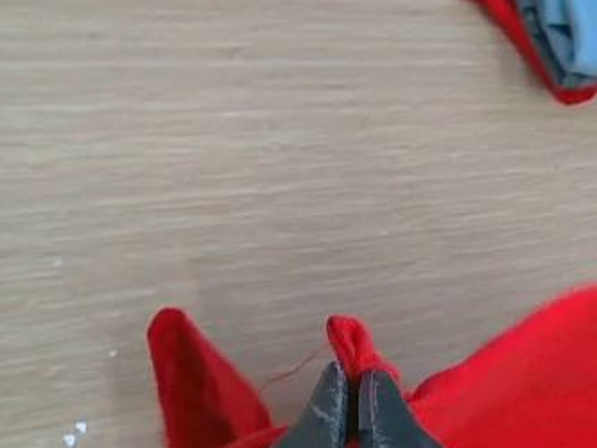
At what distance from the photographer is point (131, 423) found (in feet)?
1.539

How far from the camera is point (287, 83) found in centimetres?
58.9

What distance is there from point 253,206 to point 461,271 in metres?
0.181

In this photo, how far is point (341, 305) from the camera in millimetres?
539

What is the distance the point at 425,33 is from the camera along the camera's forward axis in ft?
2.124

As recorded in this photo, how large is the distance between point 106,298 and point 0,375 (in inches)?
3.18

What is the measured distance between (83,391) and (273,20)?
13.06 inches

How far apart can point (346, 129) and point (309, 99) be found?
3.9 centimetres

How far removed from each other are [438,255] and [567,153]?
0.602 feet

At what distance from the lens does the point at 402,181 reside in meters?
0.590

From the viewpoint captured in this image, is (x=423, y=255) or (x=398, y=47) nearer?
(x=423, y=255)

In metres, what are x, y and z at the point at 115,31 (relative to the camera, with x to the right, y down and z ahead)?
(-0.135, -0.143, 0.560)

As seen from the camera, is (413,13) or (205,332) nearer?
(205,332)

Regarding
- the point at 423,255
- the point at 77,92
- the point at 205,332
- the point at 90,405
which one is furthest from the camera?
the point at 423,255

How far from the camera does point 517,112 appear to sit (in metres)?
0.650

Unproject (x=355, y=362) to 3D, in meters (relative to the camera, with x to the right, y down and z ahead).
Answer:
(0.012, 0.028, 0.139)

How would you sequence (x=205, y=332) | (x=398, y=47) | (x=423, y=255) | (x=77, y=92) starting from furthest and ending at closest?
(x=398, y=47), (x=423, y=255), (x=77, y=92), (x=205, y=332)

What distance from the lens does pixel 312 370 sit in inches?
20.28

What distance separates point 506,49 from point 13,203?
0.453m

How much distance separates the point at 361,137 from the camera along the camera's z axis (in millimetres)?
593

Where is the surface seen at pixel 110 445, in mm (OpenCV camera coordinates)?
(-122, 145, 462)

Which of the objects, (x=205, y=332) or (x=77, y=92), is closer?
(x=205, y=332)

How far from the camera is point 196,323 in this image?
0.503 metres
